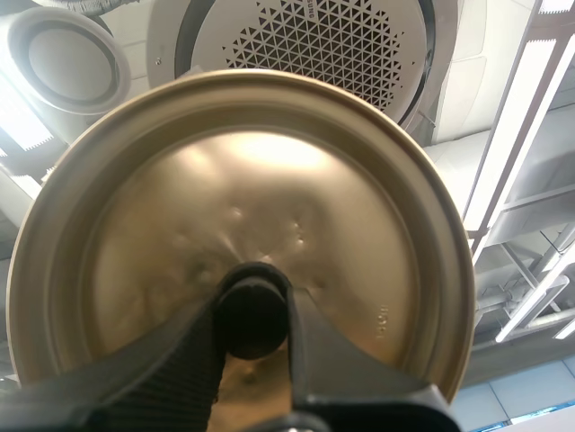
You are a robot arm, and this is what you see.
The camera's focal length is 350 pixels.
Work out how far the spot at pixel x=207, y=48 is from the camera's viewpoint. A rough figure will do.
Approximately 104 cm.
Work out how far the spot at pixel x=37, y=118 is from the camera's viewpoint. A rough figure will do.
Approximately 118 cm.
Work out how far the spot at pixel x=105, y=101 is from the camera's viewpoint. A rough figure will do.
Approximately 120 cm.
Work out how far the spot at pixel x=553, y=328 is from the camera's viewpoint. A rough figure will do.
Approximately 542 cm.
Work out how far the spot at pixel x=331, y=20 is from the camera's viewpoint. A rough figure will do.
Approximately 104 cm.
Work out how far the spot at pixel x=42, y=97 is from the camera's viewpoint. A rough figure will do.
Approximately 113 cm.
